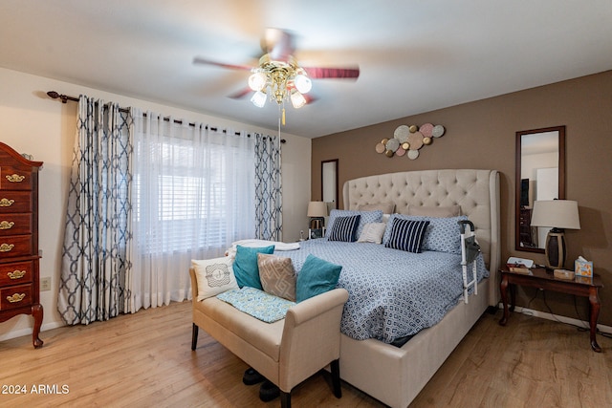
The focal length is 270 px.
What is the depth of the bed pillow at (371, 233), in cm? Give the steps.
Opposite edges: (356, 241), (385, 223)
Actual size ≈ 41.9 cm
Size in pixels = √((385 − 356)² + (241 − 223)²) = 34 px
Depth = focal length × actual size ÷ size in pixels = 270 × 41.9 ÷ 34 = 332.7 cm
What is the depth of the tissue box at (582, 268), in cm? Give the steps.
Opposite edges: (574, 268), (593, 268)
Actual size ≈ 17.1 cm
Size in pixels = 593 − 574 = 19 px
Depth = focal length × actual size ÷ size in pixels = 270 × 17.1 ÷ 19 = 243.0 cm
